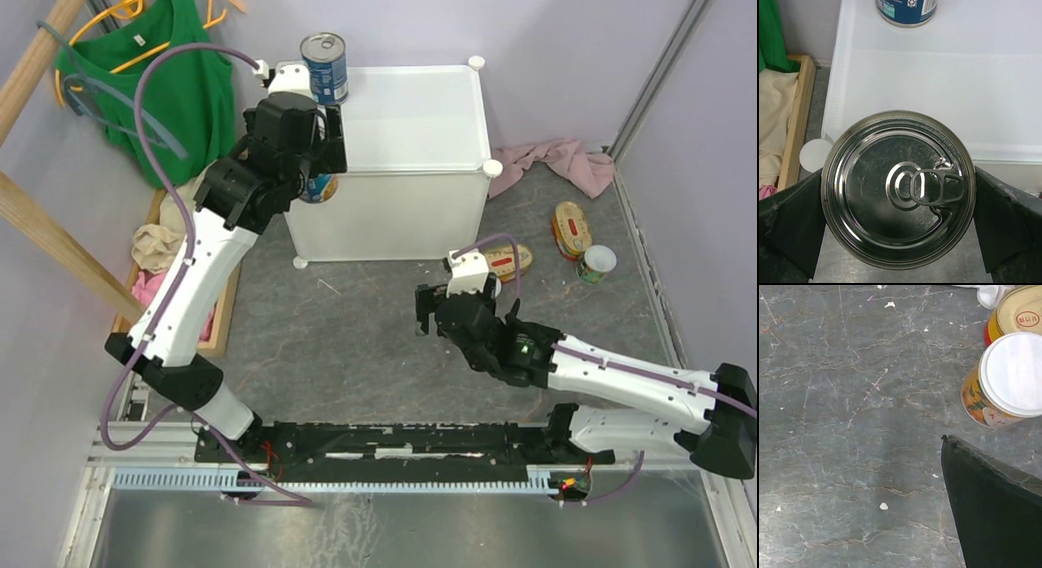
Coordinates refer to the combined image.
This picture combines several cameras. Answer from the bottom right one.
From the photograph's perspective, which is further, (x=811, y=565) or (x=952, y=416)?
(x=952, y=416)

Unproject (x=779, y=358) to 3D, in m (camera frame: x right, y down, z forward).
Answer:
(-0.124, -0.070, 0.335)

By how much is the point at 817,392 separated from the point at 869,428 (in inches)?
2.48

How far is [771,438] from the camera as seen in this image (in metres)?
0.321

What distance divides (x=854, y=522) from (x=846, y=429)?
0.286 ft

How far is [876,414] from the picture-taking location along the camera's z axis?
0.333 metres

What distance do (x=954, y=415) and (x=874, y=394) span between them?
0.258ft

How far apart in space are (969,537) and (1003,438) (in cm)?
22.6

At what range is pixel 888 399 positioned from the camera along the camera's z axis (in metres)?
0.336

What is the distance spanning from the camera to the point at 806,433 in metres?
0.324

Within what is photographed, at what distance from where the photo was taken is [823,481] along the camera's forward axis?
1.043 feet

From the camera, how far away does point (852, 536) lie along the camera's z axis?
0.312 metres

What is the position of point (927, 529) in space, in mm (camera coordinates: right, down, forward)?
(23, 92, 318)

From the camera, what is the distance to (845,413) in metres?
0.331

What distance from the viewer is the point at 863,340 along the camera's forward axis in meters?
0.345

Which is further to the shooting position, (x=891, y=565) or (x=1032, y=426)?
(x=1032, y=426)
